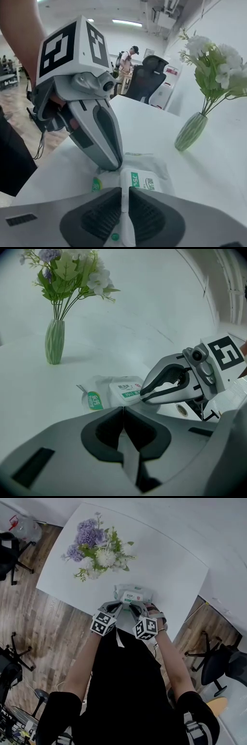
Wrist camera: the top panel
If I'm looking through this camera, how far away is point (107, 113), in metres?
Close to 0.158 m.

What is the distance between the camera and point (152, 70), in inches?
Point (152, 70) sits about 46.0 in away.

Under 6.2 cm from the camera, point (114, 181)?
no

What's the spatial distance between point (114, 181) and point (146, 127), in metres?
0.279 m

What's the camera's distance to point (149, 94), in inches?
57.7 in.

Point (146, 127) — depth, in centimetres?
The camera is 36.8 cm from point (146, 127).

